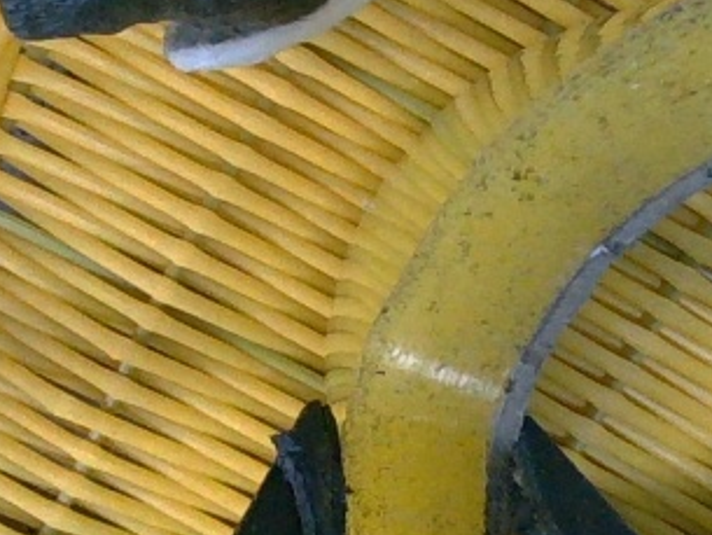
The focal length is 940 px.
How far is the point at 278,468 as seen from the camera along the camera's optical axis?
0.087 meters

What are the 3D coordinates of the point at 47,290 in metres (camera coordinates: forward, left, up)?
(0.140, 0.047, -0.004)

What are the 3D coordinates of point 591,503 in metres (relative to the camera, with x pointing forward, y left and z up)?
(0.085, -0.021, -0.021)

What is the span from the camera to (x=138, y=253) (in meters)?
0.141

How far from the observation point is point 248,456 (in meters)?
0.146

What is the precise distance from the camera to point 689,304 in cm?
14.4

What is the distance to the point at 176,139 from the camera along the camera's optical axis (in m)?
0.139

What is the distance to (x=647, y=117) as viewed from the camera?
0.291 ft

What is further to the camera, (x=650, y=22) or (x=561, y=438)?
(x=561, y=438)

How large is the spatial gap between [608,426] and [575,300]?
63 millimetres

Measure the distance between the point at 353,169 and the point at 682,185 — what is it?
6.0cm

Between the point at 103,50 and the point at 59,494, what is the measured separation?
0.227 ft

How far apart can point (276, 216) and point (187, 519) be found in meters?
0.050

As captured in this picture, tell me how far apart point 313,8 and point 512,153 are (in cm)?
3.4

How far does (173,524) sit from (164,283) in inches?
1.54

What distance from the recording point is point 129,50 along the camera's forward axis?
0.136 metres

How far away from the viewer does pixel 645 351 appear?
144 millimetres

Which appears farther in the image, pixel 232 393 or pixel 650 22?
pixel 232 393

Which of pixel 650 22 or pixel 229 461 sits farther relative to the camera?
pixel 229 461

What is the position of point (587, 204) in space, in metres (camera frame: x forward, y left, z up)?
(0.089, -0.022, 0.006)

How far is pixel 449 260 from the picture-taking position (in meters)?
0.089
